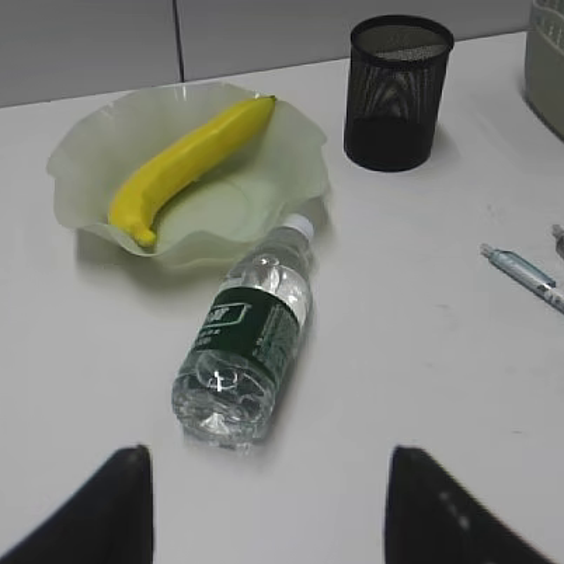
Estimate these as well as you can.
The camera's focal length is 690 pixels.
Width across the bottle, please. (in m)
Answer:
0.060
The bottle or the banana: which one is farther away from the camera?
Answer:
banana
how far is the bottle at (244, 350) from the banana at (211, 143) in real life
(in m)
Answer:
0.235
